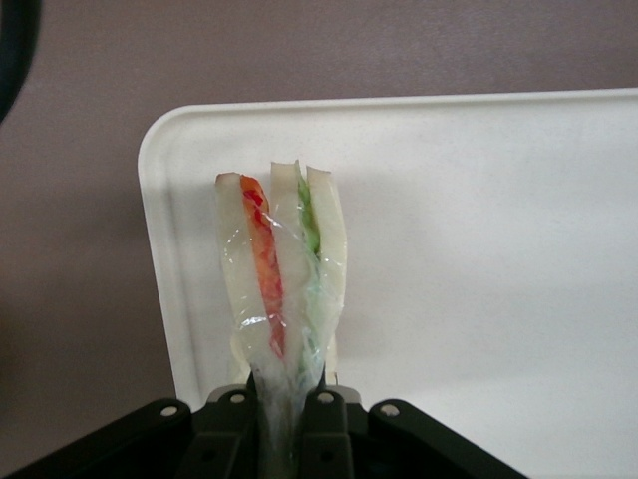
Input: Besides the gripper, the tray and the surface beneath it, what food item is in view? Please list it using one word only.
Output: Sandwich
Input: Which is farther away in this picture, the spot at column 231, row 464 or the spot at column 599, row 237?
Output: The spot at column 599, row 237.
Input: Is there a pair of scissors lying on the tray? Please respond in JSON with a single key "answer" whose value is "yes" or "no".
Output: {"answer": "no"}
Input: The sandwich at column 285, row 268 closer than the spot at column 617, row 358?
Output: Yep.
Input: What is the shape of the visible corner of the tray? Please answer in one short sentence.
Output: The visible corner of the tray is rounded.
